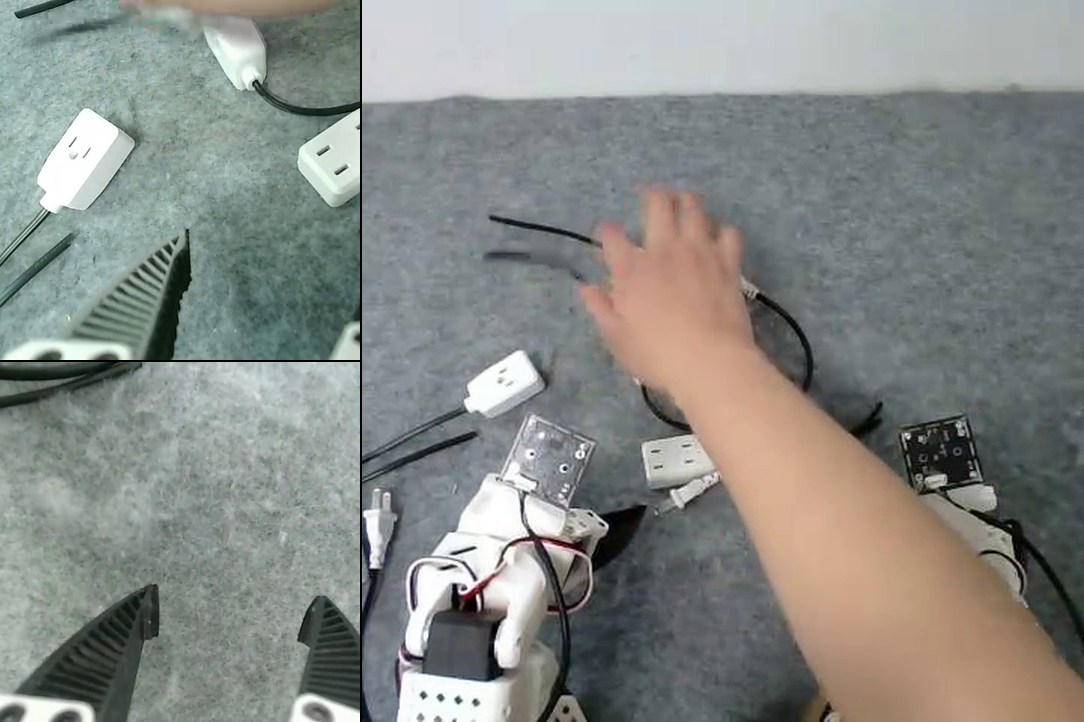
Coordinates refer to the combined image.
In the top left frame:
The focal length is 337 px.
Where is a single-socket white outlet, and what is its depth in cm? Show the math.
Pixel: (86, 159)
Edge pixels: (49, 210), (111, 124)
Size in the image = sqrt((111 - 49)^2 + (210 - 124)^2) = 106 px
Real size: about 5.1 cm
Depth = focal length * real size / size in the image = 337 * 5.1 / 106 = 16.2 cm
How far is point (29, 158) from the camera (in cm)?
18.9
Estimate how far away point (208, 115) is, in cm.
17.3
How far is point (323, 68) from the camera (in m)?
0.17
